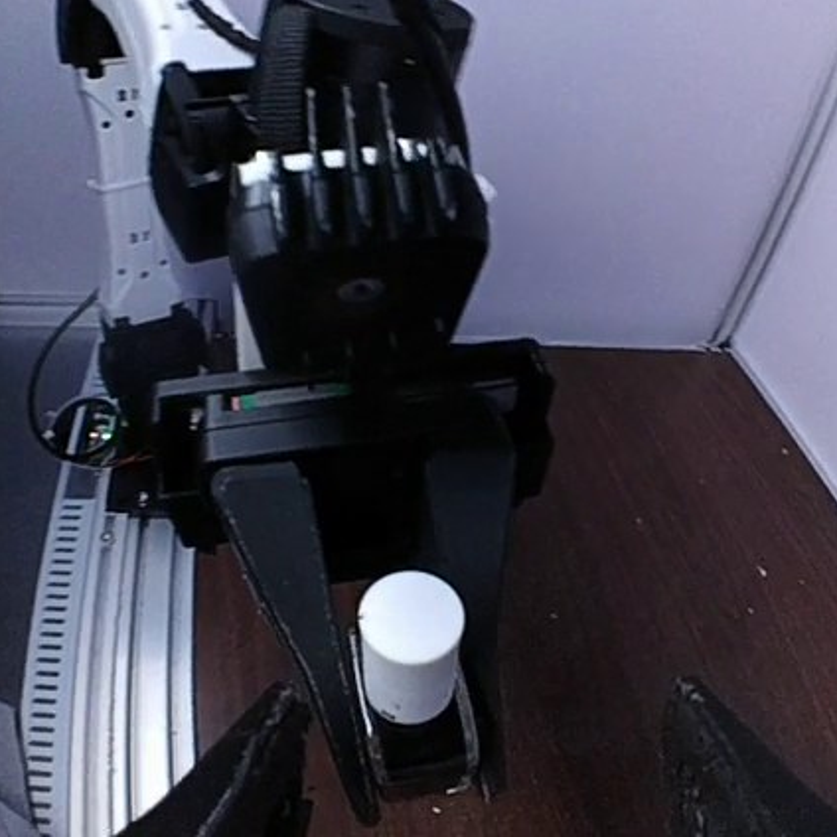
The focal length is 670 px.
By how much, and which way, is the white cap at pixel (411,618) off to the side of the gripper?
Left 0.4 in.
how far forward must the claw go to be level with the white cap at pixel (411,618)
0.3 in.
